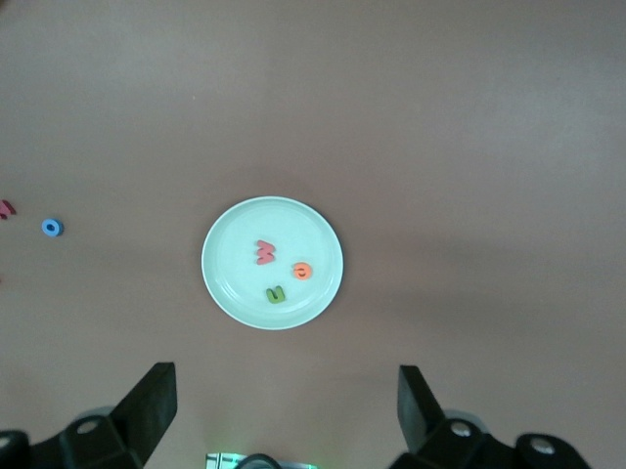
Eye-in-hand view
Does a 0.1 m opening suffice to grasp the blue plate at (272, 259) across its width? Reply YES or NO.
NO
